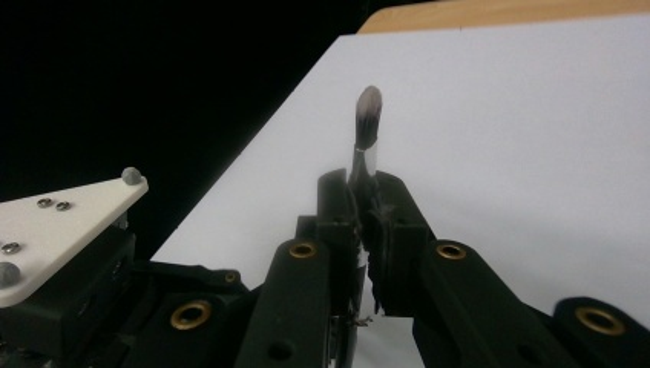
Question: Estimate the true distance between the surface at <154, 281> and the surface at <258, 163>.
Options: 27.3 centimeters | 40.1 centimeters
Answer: 27.3 centimeters

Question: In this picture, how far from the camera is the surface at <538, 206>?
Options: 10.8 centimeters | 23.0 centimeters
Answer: 23.0 centimeters

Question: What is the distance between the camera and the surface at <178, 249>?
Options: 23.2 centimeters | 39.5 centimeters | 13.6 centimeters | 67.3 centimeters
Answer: 39.5 centimeters

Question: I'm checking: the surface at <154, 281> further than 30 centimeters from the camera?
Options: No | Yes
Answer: No

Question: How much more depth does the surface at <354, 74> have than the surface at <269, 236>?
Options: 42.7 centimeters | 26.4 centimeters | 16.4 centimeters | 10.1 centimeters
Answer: 10.1 centimeters

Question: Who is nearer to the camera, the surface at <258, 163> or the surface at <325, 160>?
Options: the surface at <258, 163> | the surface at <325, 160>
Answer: the surface at <325, 160>

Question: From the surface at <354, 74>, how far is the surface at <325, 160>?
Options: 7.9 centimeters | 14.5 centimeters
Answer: 14.5 centimeters

